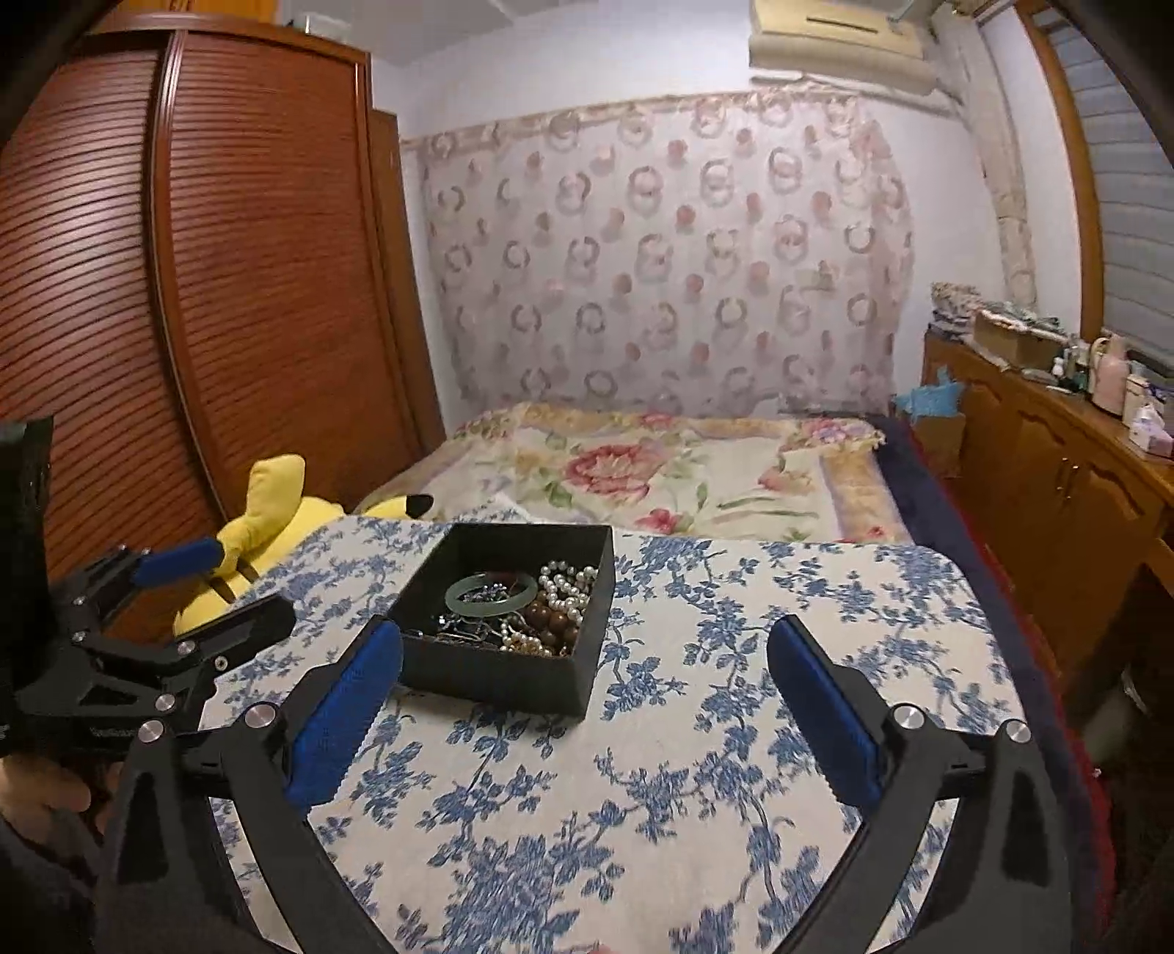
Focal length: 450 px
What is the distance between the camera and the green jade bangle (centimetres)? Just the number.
31.5

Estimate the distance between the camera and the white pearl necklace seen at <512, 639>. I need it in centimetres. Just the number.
28.8

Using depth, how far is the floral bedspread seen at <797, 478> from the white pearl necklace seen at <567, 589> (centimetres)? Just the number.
87.9

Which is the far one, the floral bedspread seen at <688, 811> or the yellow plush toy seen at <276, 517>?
yellow plush toy

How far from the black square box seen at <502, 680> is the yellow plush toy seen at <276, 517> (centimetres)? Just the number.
58.8

